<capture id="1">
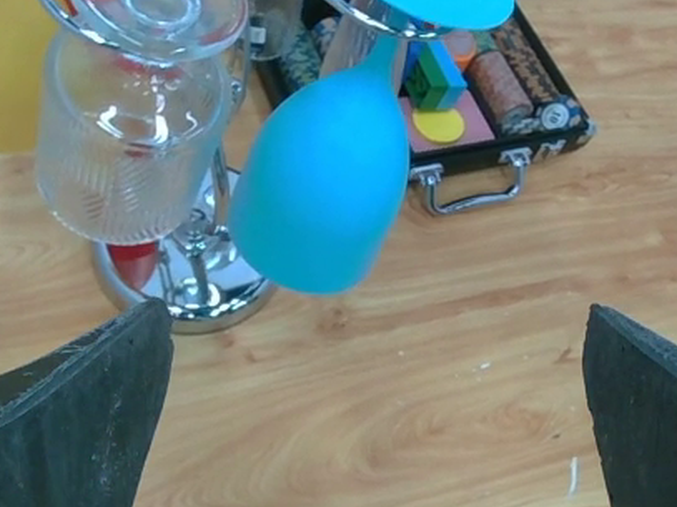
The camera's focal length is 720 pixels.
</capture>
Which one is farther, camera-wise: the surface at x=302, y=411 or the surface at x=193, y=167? My answer is the surface at x=302, y=411.
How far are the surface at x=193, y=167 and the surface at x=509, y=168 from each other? Around 45.3 cm, point to point.
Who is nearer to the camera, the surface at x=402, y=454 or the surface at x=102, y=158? Pretty sure it's the surface at x=102, y=158.
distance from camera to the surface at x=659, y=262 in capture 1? It's 66.9 cm away.
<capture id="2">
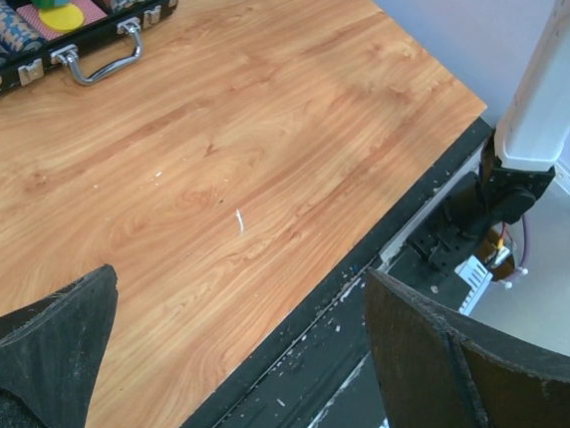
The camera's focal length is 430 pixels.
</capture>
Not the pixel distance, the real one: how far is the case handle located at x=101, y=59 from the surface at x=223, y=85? I get 15.9 cm.
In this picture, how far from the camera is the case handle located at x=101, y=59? About 51.6 cm.
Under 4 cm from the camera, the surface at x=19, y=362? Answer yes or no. no
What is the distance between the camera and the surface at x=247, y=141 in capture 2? It's roughly 55.0 cm from the lens.
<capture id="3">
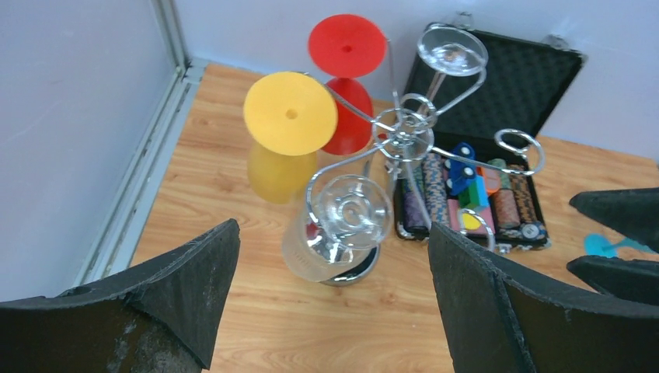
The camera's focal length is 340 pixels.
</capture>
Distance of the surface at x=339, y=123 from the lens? Its depth is about 40.1 cm.
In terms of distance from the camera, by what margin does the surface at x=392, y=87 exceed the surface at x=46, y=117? The surface at x=392, y=87 sits 32.0 cm further back.
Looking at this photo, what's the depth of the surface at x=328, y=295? About 54.2 cm from the camera.
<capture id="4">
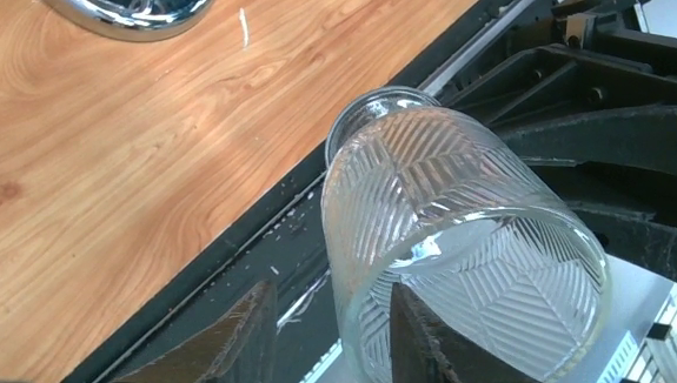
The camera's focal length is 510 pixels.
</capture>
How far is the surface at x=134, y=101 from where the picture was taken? Around 36.8 cm.
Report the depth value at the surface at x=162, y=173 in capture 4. Its depth is about 37.7 cm.
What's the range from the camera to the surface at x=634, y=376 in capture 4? It's 70.7 cm away.
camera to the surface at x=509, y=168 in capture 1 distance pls That's 67.8 cm.
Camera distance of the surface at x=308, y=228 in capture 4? 44.1 cm.
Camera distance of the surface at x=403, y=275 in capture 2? I'd say 54.6 cm.
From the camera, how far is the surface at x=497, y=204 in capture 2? Looks like 53.8 cm.
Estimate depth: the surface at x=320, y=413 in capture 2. It's about 42.0 cm away.
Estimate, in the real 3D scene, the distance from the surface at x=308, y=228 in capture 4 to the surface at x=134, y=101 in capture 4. roughly 17.0 cm
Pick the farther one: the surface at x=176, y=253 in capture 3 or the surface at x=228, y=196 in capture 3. I'd go with the surface at x=228, y=196 in capture 3.
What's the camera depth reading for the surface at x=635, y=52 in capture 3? The camera is 59.4 cm from the surface at x=635, y=52 in capture 3.
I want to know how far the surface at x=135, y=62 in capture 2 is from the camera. Roughly 53.8 cm from the viewpoint.
